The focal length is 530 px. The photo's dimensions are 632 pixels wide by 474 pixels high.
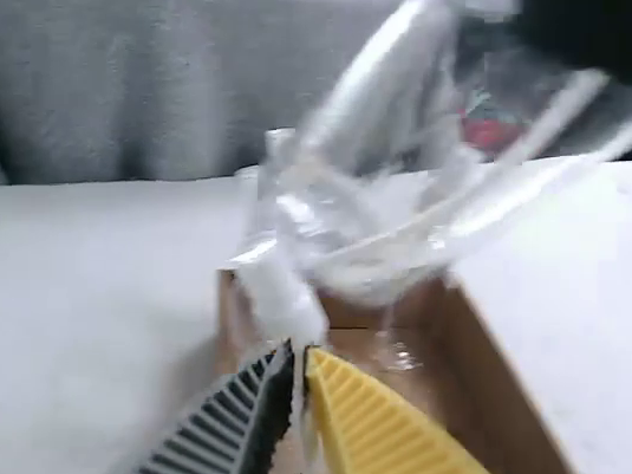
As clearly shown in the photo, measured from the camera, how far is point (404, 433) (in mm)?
96

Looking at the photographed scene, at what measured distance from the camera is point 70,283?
433mm

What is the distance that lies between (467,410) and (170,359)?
0.207 metres

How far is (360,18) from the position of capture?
1.849 ft

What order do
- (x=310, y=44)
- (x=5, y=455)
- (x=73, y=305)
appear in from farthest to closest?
(x=310, y=44) → (x=73, y=305) → (x=5, y=455)

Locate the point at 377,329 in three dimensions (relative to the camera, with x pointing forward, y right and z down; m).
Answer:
(0.415, 0.048, 0.072)

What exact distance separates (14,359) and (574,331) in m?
0.418

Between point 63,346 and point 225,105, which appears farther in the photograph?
point 225,105

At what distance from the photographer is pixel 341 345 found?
39.9 cm

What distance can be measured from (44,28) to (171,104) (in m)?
0.125

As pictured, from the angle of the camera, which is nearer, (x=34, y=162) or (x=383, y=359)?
(x=383, y=359)

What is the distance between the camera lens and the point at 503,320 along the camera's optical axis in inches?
17.14

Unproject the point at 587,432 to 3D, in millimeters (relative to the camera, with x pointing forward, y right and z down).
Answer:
(347, 180, 129)

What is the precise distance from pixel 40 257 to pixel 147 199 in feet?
0.391

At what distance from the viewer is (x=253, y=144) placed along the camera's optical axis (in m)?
0.609

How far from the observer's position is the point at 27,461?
0.310 meters

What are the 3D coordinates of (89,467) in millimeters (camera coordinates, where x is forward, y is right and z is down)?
(309, -129, 132)

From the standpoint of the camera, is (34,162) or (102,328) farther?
(34,162)

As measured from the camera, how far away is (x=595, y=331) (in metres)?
0.429

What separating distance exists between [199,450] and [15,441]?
292mm

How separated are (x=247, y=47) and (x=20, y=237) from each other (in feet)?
0.903

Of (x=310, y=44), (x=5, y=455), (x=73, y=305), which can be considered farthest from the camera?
(x=310, y=44)

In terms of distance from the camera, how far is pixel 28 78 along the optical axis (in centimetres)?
51.6
